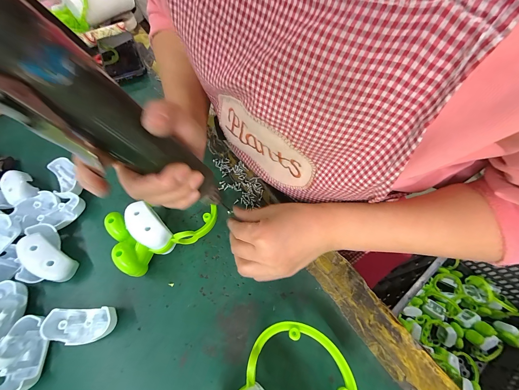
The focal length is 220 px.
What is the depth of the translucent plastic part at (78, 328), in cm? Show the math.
Edges: (40, 328), (116, 324)
Physical span: about 8.1 cm
Apparent span = sqrt((116 - 40)^2 + (328 - 324)^2) = 76 px
Depth = focal length * physical span / apparent span = 220 * 8.1 / 76 = 23.4 cm
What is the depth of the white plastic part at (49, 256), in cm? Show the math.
Edges: (18, 240), (69, 279)
Physical span: about 7.4 cm
Apparent span = sqrt((69 - 18)^2 + (279 - 240)^2) = 64 px
Depth = focal length * physical span / apparent span = 220 * 7.4 / 64 = 25.4 cm
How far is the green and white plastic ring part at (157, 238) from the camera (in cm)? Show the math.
Edges: (110, 253), (217, 208)
Physical span: about 14.4 cm
Apparent span = sqrt((217 - 110)^2 + (253 - 208)^2) = 116 px
Depth = focal length * physical span / apparent span = 220 * 14.4 / 116 = 27.3 cm
